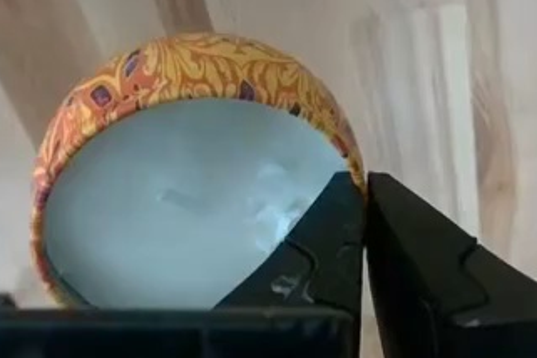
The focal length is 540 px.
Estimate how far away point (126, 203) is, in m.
0.104
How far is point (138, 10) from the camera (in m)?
0.190
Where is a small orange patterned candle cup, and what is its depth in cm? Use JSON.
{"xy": [199, 143], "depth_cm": 10.0}
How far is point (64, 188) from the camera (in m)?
0.098
